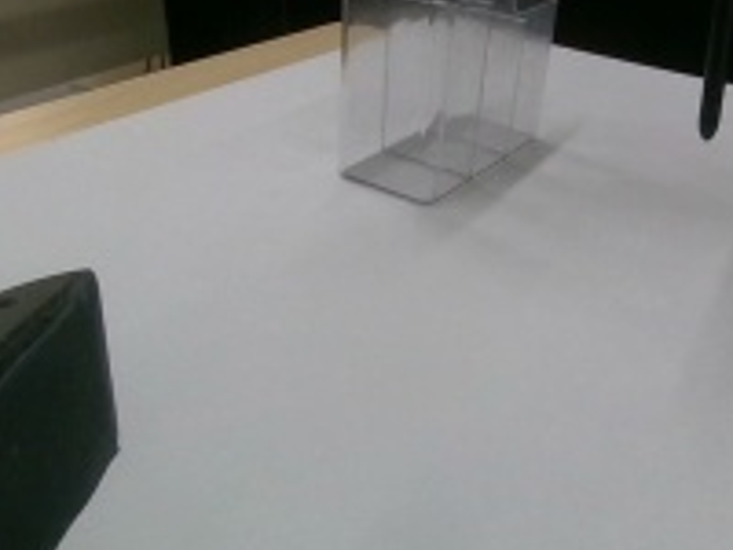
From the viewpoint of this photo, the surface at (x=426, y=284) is 331mm away.
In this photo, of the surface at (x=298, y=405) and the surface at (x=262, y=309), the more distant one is the surface at (x=262, y=309).
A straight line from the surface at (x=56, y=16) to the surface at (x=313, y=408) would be 1634mm long.
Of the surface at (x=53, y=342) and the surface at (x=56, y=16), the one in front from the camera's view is the surface at (x=53, y=342).
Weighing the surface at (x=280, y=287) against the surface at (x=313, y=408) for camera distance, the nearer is the surface at (x=313, y=408).
